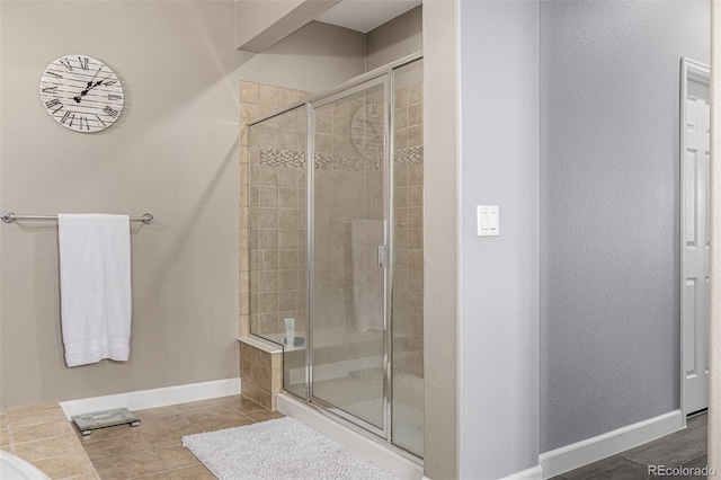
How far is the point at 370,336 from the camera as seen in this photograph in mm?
2662

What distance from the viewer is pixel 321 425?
9.65 ft

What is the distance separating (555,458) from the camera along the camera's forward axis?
2.36m

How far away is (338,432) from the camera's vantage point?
2.80m

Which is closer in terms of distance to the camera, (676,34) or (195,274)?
(676,34)

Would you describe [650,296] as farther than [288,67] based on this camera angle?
No

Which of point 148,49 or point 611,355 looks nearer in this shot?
point 611,355

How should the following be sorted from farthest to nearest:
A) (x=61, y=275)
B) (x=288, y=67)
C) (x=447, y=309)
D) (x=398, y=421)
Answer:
(x=288, y=67)
(x=61, y=275)
(x=398, y=421)
(x=447, y=309)

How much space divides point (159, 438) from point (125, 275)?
0.96 meters

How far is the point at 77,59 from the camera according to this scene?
3.19 metres

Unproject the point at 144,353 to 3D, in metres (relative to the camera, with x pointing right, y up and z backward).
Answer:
(-1.31, -0.69, -3.43)

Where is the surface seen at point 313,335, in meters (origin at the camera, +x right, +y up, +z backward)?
(-0.26, -0.53, -3.13)

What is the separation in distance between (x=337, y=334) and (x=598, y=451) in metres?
1.33

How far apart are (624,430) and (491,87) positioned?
1.66m

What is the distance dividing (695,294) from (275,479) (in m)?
2.20

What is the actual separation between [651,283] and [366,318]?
1.35 m

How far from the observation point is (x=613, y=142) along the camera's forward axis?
2.53 metres

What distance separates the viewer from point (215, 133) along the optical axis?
3.67 metres

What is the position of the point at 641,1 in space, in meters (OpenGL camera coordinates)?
(1.28, 1.09, -2.57)

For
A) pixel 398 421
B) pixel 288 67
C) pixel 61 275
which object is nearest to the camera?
pixel 398 421

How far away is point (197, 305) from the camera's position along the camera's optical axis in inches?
142

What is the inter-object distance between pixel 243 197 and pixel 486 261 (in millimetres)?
2101

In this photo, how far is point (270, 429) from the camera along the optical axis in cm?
301
